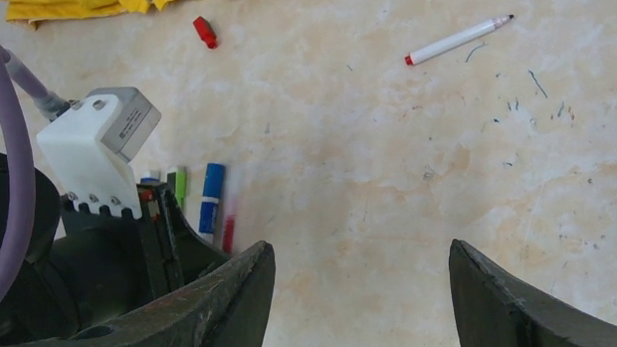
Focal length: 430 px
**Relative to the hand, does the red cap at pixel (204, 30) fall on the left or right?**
Left, judging by the image.

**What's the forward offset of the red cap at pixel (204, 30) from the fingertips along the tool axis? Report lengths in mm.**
Something like 310 mm.

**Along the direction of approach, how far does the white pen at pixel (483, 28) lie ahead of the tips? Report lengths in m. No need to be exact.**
Around 0.22 m to go.

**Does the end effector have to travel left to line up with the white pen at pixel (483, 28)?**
no

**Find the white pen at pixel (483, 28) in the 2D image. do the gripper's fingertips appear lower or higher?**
In the 2D image, the gripper's fingertips appear lower than the white pen at pixel (483, 28).

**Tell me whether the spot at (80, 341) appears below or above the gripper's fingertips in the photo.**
In the photo, the spot at (80, 341) is below the gripper's fingertips.

